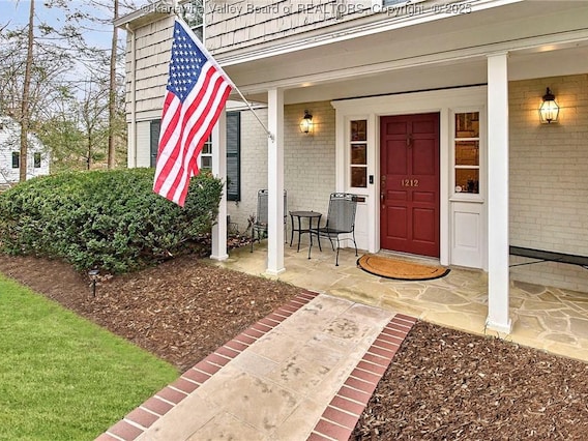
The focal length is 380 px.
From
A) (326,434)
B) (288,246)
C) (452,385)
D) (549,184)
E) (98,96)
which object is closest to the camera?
(326,434)

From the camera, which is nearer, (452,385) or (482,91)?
(452,385)

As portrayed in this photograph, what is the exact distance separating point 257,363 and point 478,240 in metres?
3.73

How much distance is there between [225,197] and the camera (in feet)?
19.5

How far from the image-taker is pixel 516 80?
4601 mm

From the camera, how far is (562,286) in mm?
4495

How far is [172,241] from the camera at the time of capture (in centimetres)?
530

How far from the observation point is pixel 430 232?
5712 millimetres

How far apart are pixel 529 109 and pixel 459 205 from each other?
4.90 feet

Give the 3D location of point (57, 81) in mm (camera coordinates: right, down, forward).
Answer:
(-7058, -4160, 11504)

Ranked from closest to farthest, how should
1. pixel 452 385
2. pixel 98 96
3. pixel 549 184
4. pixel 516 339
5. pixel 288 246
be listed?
pixel 452 385 < pixel 516 339 < pixel 549 184 < pixel 288 246 < pixel 98 96

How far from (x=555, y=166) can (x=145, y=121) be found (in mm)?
7855

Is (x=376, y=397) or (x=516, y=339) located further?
(x=516, y=339)

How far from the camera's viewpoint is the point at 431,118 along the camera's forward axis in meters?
5.59

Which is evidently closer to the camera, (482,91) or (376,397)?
(376,397)

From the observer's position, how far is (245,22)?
4.77 m

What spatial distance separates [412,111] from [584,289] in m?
3.20

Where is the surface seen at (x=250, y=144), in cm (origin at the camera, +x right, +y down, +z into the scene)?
(-86, -150, 746)

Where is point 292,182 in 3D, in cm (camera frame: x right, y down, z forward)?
(-2, -70, 696)

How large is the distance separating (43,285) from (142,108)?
4783mm

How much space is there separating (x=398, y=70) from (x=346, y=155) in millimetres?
2329

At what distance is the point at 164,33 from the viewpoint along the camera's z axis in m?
7.59

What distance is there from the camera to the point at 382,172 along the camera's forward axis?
20.0 feet
